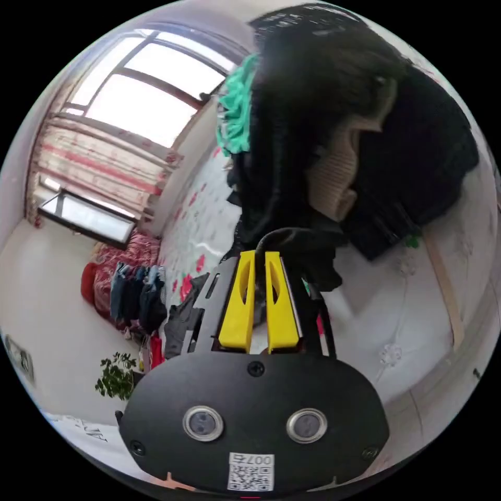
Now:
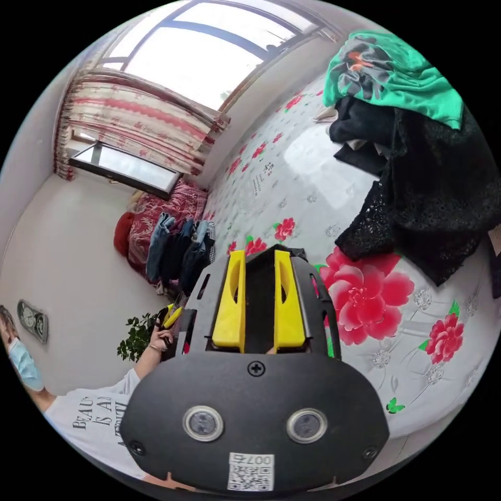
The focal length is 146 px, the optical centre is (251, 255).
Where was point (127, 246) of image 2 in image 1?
[93, 294]
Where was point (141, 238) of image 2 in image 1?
[104, 286]
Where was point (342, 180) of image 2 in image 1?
[229, 219]
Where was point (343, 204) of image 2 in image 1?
[227, 237]
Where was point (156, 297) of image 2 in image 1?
[124, 342]
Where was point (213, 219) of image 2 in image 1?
[164, 264]
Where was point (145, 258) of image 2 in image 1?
[109, 303]
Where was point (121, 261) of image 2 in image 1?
[89, 309]
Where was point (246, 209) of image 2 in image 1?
[182, 251]
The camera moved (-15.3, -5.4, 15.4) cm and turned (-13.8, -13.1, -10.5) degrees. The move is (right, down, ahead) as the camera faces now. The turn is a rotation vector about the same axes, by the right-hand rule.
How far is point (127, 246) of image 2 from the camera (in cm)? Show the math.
Match in image 1: (93, 294)
Lens distortion: too large to triangulate
Depth ≈ 104.5 cm
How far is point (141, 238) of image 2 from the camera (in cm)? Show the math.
Match in image 1: (104, 286)
Lens distortion: too large to triangulate
Depth ≈ 92.1 cm
